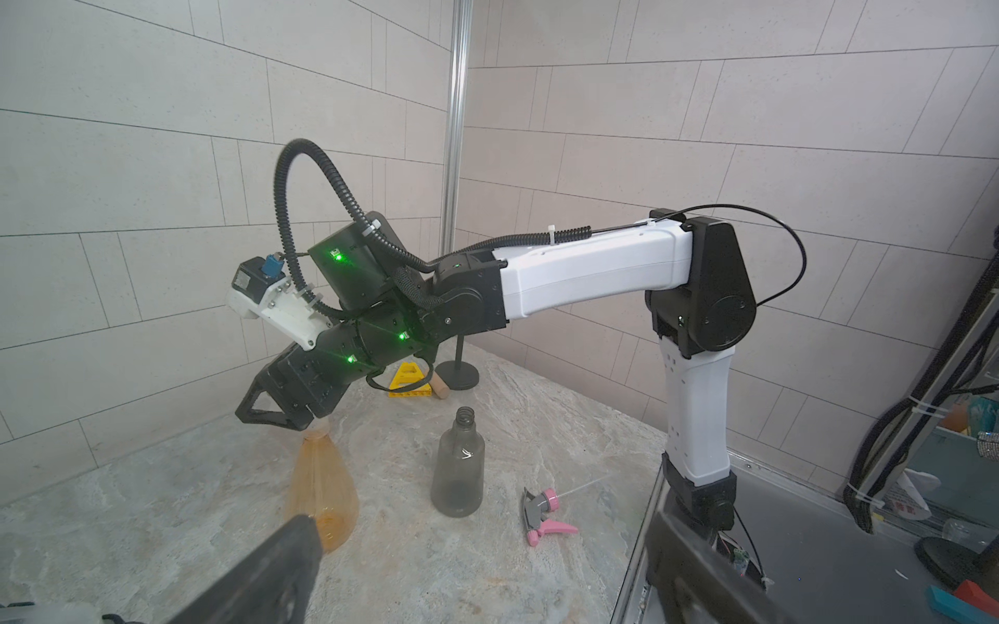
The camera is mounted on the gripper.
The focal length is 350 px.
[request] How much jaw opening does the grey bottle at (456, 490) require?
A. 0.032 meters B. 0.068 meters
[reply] B
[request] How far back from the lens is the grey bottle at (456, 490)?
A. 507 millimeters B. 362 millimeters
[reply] A
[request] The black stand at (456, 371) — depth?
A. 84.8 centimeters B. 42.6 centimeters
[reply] A
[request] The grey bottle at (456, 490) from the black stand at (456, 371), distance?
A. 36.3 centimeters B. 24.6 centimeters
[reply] A
